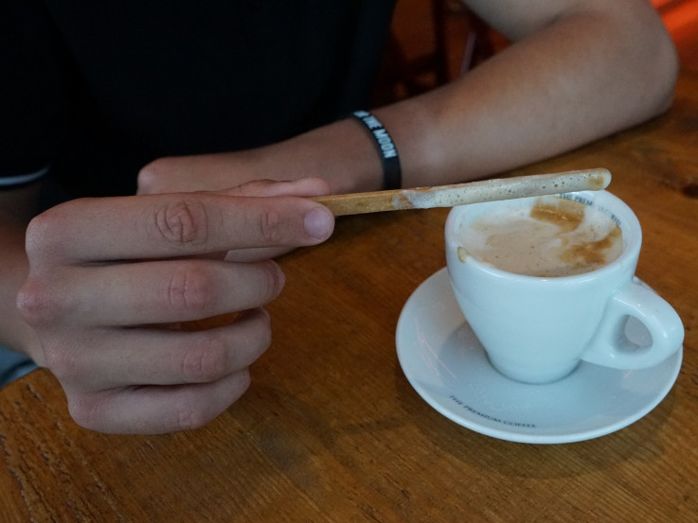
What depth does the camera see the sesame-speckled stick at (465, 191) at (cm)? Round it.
approx. 31 cm
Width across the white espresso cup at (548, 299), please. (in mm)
approx. 82 mm
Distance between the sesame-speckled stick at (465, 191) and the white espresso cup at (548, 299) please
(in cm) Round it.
approx. 5 cm
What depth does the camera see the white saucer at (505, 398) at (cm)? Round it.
approx. 33 cm
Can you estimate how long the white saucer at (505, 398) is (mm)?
approx. 104 mm
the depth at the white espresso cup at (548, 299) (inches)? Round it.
approx. 12 in
